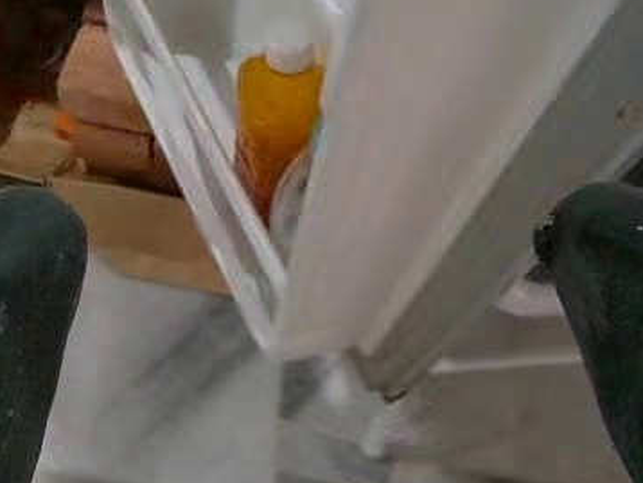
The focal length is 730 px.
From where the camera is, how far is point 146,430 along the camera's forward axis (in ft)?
2.56

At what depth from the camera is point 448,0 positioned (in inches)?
8.18

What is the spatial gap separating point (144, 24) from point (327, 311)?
276mm

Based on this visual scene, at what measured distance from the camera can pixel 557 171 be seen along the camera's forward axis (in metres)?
0.29

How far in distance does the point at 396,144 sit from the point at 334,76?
0.183 ft

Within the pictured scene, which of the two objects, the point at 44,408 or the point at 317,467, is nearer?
the point at 44,408

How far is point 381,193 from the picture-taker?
0.32 metres

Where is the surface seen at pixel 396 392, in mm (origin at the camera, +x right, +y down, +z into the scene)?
(57, 118, 584)

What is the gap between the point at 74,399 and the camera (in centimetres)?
78.5

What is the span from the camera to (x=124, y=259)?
844 millimetres

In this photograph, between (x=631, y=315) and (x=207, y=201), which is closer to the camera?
(x=631, y=315)

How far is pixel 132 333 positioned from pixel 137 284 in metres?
0.06

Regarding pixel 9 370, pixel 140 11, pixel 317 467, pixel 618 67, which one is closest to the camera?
pixel 9 370

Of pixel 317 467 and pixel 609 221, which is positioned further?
pixel 317 467

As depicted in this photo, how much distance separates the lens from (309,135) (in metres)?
0.45

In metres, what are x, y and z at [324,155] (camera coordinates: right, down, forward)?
(0.001, -0.033, 0.275)

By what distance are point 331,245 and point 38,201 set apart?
26.8cm

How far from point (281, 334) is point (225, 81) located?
25.0 cm

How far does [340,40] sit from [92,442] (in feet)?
2.19

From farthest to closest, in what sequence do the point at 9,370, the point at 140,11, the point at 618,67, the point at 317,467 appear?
the point at 317,467 → the point at 140,11 → the point at 618,67 → the point at 9,370

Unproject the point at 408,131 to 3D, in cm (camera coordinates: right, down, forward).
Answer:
(3.2, -4.1, 27.2)

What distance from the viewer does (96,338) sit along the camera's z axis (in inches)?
32.06

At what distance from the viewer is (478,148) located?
299mm
